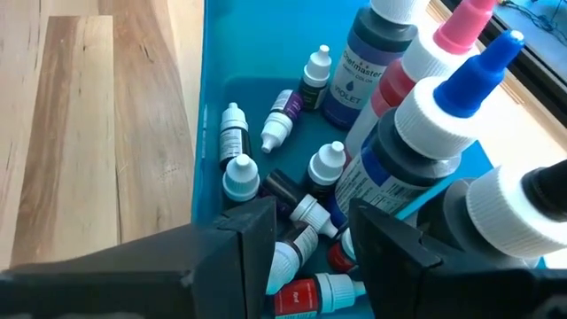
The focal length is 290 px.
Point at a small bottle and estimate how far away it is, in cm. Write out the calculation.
Location: (312, 89)
Edge pixels: (306, 109), (323, 46)
Size in the image = √((323 − 306)² + (109 − 46)²) = 65 px
Physical size ≈ 4.5 cm
Depth = focal length × physical size ÷ size in the image = 290 × 4.5 ÷ 65 = 20.1 cm
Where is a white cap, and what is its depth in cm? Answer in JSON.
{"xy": [524, 234], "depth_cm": 7.7}
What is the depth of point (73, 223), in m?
0.146
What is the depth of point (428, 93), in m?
0.094
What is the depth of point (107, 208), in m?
0.152
